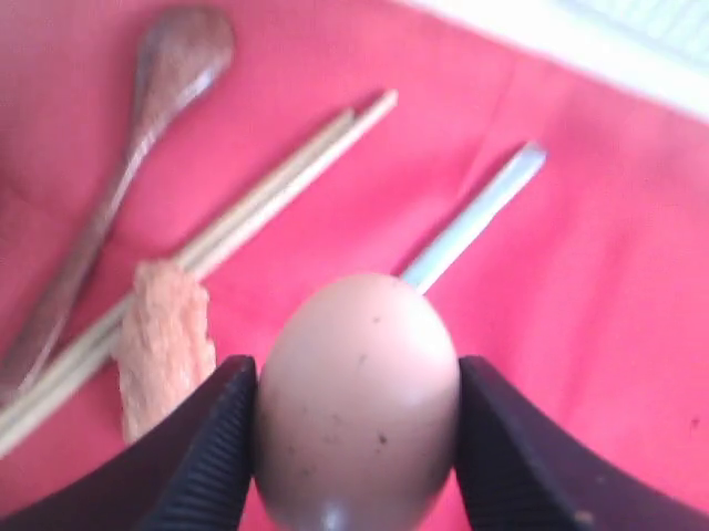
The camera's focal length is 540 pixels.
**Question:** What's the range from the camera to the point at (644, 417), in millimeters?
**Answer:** 205mm

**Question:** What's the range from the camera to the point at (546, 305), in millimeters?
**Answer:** 215mm

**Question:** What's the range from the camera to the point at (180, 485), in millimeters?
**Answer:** 70mm

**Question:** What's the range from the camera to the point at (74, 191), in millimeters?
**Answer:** 229mm

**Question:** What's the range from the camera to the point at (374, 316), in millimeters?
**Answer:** 103mm

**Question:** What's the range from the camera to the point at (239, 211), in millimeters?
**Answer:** 226mm

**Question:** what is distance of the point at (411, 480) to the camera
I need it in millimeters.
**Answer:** 97mm

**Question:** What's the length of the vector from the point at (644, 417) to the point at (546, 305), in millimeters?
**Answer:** 53mm

